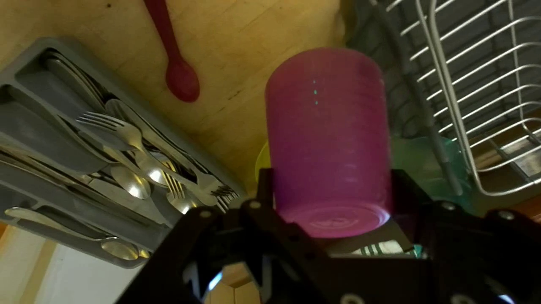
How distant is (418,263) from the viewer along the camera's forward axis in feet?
0.304

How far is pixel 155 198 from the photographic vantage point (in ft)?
1.414

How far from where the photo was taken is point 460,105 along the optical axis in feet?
1.182

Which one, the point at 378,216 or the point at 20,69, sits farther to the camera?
the point at 20,69

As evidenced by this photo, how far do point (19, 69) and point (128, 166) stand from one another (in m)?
0.164

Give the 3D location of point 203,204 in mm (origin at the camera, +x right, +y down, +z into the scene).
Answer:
(-96, 72, 432)

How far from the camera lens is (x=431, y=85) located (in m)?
0.334

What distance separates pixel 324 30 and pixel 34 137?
319 millimetres

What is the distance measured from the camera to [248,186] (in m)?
0.473

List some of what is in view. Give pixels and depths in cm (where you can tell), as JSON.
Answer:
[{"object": "dark pink spoon", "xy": [182, 80], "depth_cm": 32.8}, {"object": "purple cup", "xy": [328, 127], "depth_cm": 14.2}, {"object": "drying rack", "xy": [448, 80], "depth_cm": 23.4}, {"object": "yellow plate", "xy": [263, 162]}, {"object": "grey cutlery tray", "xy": [126, 95], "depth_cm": 29.1}]

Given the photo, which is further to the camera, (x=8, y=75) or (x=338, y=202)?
(x=8, y=75)

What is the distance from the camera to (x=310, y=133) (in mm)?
143

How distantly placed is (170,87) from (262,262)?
0.891 feet

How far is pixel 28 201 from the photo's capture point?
1.237 ft

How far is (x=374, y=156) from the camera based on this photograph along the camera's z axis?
0.469 feet

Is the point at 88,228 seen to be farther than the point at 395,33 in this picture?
Yes

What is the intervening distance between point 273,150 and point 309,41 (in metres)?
0.208

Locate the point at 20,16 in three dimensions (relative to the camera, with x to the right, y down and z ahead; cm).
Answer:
(-21.9, -11.9, 27.0)
